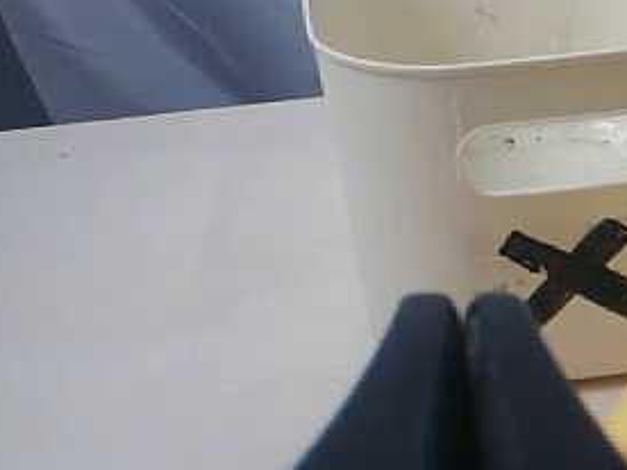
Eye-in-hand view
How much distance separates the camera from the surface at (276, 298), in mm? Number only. 541
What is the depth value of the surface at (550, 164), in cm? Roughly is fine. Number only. 57
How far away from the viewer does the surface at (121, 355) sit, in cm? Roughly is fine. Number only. 52
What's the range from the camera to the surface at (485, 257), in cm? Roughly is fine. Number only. 41
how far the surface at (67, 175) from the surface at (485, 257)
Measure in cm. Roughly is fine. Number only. 34
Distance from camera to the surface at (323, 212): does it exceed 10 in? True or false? True
